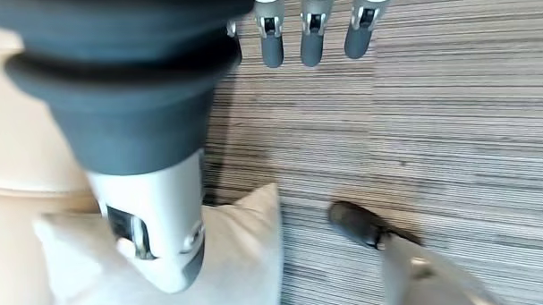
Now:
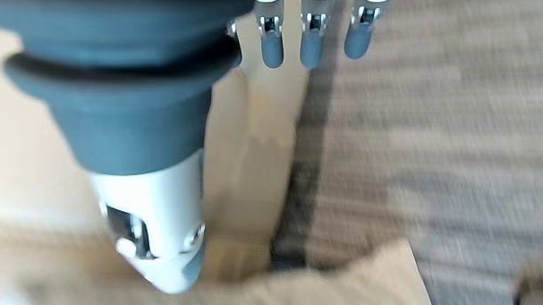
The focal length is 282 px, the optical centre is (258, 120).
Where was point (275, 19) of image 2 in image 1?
on the gripper
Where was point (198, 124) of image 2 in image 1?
on the gripper
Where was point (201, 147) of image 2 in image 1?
on the gripper
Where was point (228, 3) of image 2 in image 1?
on the gripper
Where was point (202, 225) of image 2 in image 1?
on the gripper
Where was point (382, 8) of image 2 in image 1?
on the gripper
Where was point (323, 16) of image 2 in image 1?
on the gripper
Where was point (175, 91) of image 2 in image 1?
on the gripper
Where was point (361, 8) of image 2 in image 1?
on the gripper
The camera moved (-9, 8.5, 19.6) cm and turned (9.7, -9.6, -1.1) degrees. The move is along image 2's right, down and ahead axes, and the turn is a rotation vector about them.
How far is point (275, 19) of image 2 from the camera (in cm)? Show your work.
Match in image 1: it moves with the camera, so can't triangulate
Estimated depth: about 14.8 cm
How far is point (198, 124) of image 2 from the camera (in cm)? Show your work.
Match in image 1: it moves with the camera, so can't triangulate
Estimated depth: about 6.4 cm
